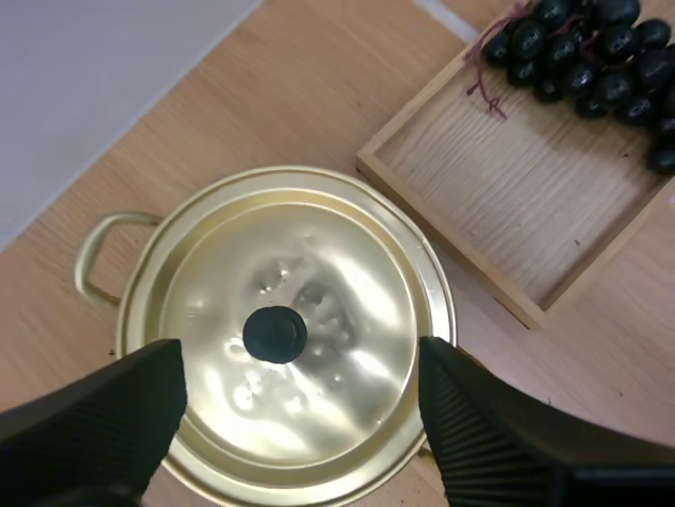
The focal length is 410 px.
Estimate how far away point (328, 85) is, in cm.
30.0
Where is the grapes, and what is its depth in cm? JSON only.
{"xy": [591, 54], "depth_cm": 24.5}
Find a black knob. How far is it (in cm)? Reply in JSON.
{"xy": [275, 333], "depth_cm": 17.8}
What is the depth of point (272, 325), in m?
0.178
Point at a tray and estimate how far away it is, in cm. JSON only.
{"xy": [505, 201], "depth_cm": 27.1}
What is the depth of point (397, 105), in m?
0.295
